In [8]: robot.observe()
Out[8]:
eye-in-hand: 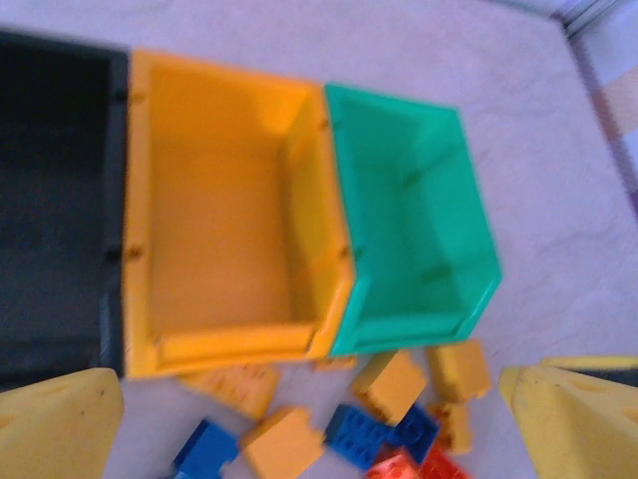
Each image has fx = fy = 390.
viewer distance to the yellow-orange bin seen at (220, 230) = 28.6 cm.
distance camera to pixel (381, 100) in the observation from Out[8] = 28.6 cm.
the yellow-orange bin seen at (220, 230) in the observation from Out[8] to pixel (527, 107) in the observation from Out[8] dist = 43.4 cm.
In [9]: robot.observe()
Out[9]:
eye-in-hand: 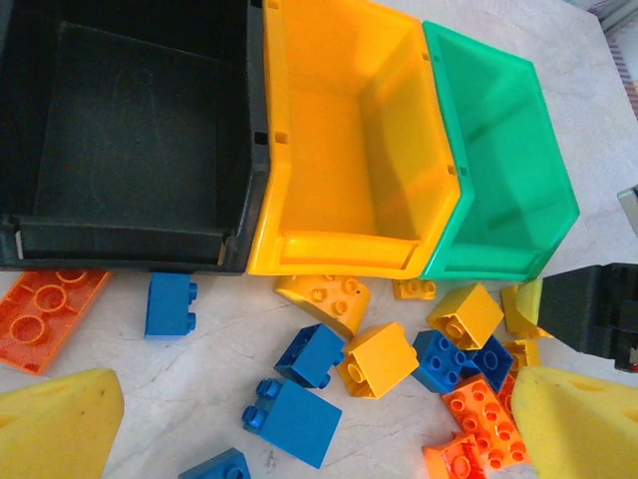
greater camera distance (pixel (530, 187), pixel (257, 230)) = Pixel (530, 187).
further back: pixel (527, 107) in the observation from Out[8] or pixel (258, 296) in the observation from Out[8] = Pixel (527, 107) in the observation from Out[8].
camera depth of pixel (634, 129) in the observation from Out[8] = 58.5 cm.
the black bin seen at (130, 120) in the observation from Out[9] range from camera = 24.7 cm.
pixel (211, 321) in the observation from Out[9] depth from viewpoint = 23.3 cm.
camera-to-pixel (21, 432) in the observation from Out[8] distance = 6.3 cm.
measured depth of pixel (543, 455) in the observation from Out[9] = 8.2 cm.
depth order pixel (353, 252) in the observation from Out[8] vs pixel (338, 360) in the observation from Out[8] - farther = Pixel (338, 360) in the observation from Out[8].
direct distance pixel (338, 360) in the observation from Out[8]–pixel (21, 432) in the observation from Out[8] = 23.5 cm.
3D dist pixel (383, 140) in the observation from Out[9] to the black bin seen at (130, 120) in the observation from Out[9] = 17.8 cm.
